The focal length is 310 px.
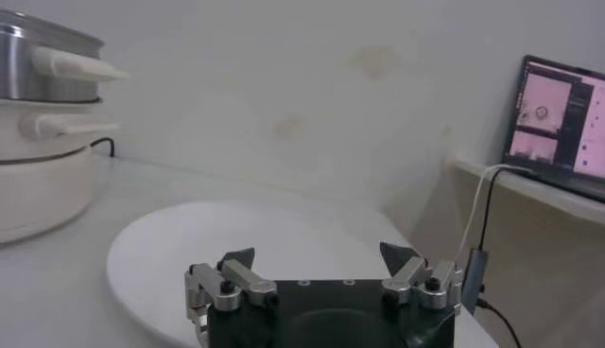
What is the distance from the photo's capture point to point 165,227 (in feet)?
1.26

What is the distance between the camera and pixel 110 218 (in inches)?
16.49

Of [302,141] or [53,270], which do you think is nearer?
[53,270]

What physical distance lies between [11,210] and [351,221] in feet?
1.60

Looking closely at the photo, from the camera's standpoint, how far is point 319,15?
63.3 centimetres

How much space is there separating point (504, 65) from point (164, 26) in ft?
2.41

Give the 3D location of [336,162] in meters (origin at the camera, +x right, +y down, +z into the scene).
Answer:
(0.071, -0.040, 0.713)

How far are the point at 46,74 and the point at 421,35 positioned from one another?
645 mm

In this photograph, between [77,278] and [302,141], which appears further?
[302,141]

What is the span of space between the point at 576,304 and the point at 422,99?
2.093 ft

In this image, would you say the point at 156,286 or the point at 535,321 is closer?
the point at 156,286

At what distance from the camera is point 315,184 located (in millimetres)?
723

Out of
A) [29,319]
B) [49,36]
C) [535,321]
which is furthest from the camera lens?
[535,321]

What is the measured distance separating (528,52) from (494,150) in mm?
223

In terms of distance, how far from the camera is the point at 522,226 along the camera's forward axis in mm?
700

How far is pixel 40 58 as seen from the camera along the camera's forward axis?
0.932 ft

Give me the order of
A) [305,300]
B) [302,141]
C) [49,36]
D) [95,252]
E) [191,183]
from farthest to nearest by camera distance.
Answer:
[302,141], [191,183], [95,252], [49,36], [305,300]

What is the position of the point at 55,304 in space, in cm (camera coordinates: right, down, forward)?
(-21.1, 10.5, 26.0)

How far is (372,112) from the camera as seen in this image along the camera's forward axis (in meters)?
0.69

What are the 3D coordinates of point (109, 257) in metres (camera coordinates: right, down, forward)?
(-0.179, 0.071, 0.282)

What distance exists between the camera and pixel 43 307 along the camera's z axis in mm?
254

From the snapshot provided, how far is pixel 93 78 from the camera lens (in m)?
0.31

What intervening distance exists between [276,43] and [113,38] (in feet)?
1.10
